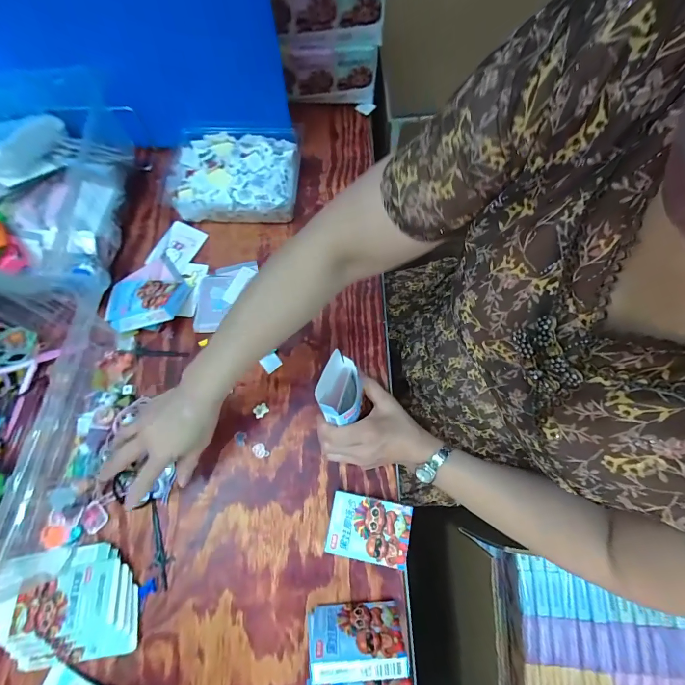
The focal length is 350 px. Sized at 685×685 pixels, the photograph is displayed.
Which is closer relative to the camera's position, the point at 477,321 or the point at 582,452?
the point at 582,452

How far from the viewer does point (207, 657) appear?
390 millimetres

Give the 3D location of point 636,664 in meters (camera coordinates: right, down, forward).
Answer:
(0.471, 0.515, 0.567)

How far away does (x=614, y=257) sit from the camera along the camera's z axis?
19.4 cm

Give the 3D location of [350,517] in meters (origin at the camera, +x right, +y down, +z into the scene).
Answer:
(0.009, 0.202, 0.408)

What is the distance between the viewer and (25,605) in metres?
0.399

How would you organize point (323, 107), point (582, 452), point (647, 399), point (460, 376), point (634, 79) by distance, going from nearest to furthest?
point (634, 79) → point (647, 399) → point (582, 452) → point (460, 376) → point (323, 107)

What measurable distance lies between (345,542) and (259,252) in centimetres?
42.5

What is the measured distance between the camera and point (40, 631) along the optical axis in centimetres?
38.5

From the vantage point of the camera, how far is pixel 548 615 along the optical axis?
1.939 ft

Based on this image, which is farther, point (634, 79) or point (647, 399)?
point (647, 399)

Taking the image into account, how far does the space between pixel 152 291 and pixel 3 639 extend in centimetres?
42.9

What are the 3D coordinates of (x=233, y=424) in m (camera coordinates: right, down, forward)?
(-0.148, 0.110, 0.479)

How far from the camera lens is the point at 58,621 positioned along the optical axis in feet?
1.272

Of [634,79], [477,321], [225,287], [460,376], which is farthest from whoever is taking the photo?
[225,287]

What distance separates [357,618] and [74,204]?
0.650 meters

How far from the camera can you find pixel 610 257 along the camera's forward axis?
19.4 cm

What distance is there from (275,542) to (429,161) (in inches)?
16.96

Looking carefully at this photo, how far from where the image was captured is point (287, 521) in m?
0.428

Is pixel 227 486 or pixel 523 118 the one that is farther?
pixel 227 486

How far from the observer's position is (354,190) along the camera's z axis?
1.010 ft

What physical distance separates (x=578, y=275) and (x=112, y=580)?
0.540m

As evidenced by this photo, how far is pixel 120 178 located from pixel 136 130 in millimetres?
113
